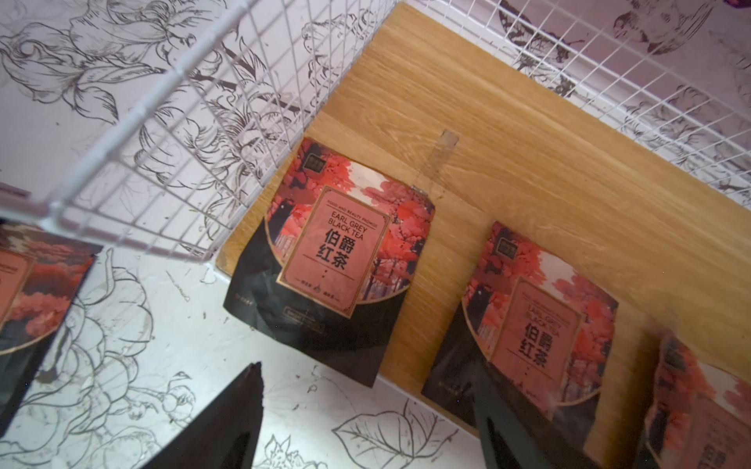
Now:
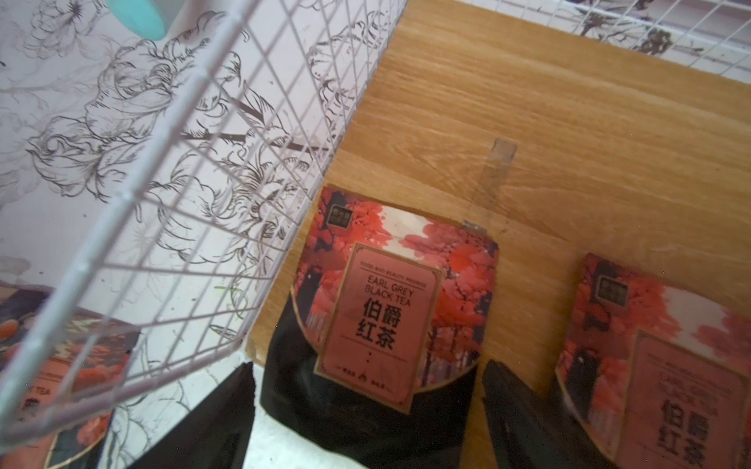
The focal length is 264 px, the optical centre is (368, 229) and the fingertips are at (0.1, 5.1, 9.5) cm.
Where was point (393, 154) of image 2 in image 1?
[365, 125]
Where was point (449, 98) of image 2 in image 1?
[414, 91]
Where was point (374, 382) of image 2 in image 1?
[326, 293]
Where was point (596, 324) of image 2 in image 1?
[493, 269]
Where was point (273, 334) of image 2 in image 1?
[243, 249]
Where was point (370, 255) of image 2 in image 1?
[336, 196]
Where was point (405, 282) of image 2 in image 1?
[361, 221]
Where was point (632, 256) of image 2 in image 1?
[524, 229]
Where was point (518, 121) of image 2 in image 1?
[462, 119]
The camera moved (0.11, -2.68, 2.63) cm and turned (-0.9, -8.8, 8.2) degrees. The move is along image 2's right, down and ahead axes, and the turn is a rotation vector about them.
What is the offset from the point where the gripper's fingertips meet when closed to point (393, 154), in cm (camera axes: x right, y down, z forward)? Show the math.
Match in image 1: (365, 125)
Lens distortion: small, but non-square pixels can throw off triangulation
Depth ≈ 12.4 cm
Right of the camera ≈ 1.2 cm
Down from the camera ≈ -3.3 cm
Offset = (right, down, depth) - fingertips = (1.2, -3.3, 12.4) - (0.1, 5.1, 9.5) = (1.1, -8.4, 2.9) cm
Between the fingers? no
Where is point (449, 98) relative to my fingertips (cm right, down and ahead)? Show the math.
Match in image 1: (414, 91)
Lens distortion: small, but non-square pixels can throw off triangulation
Depth ≈ 13.0 cm
Right of the camera ≈ 4.0 cm
Down from the camera ≈ -6.0 cm
Offset = (right, down, depth) - fingertips = (4.0, -6.0, 13.0) - (0.1, 5.1, 9.5) = (3.9, -11.1, 3.5) cm
Between the fingers? no
